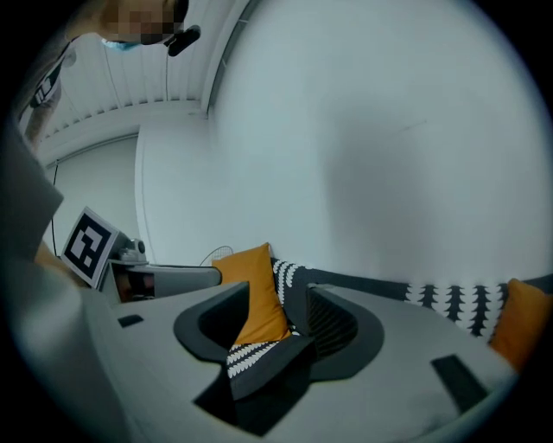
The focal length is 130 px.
Operator: Distance of the orange cushion at pixel (255,290) from camera < 100 cm? Format: JSON
Robot: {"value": true}
Operator: What's the depth of the spot at (302,106) in this frame in centimetres? Format: JSON
Robot: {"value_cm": 39.9}
Operator: How far back from the lens is the spot at (272,294) in centimetres? Format: JSON
Robot: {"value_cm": 57.1}
Operator: How far from the camera would you say the spot at (313,112) is in centimetres? Format: JSON
Robot: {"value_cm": 37.3}
Operator: Please estimate how far the orange cushion at pixel (255,290) lies from the spot at (302,106). (in centimetres) Format: JSON
Robot: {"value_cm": 80.6}
Operator: From this vantage point, how far off is the spot at (230,182) in centimetres? Format: JSON
Robot: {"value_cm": 114.6}
Operator: Need to know how much deeper the spot at (226,138) is than the spot at (263,119). (in centimetres) Format: JSON
Robot: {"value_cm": 48.9}
